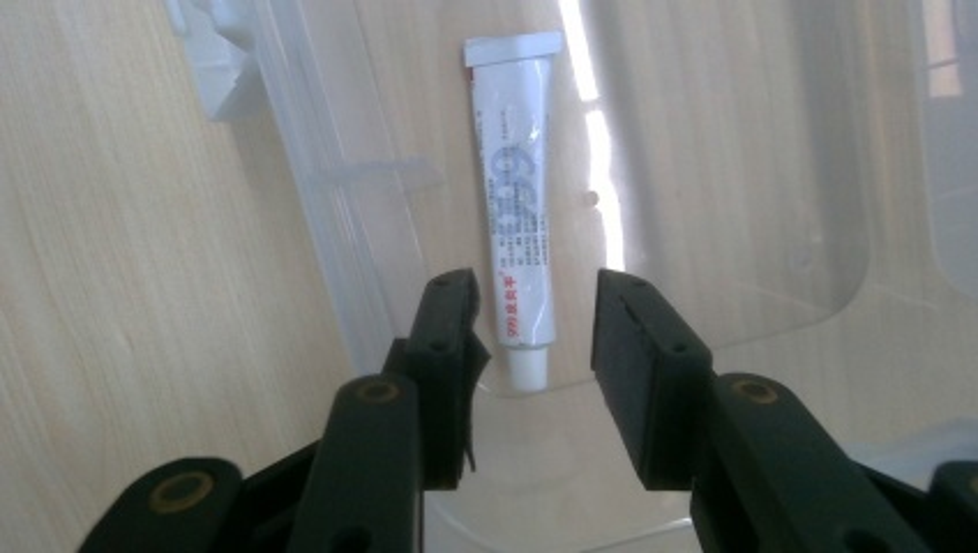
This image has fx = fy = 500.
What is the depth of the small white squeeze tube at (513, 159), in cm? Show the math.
Physical span ≈ 12.5 cm
Edges: (513, 35), (513, 388)
Apparent span = 388 - 35 = 353 px
Distance = focal length · physical span / apparent span = 500 · 12.5 / 353 = 17.7 cm
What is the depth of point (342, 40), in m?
0.182
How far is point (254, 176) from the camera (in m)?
0.189
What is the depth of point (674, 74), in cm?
18.8
